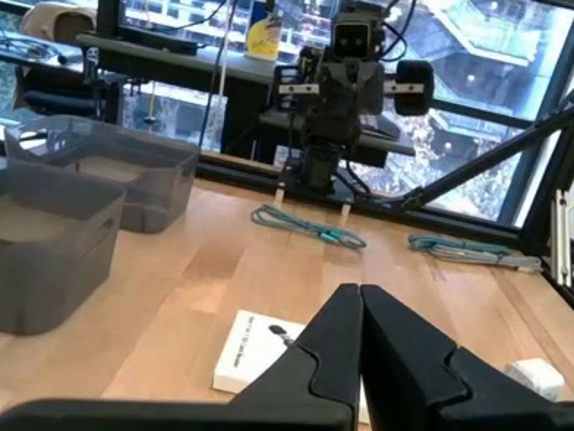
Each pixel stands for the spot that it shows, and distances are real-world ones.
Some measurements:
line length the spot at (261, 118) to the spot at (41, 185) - 70.6cm
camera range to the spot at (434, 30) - 270.5cm
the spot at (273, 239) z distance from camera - 63.4cm
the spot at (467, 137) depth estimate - 290.6cm
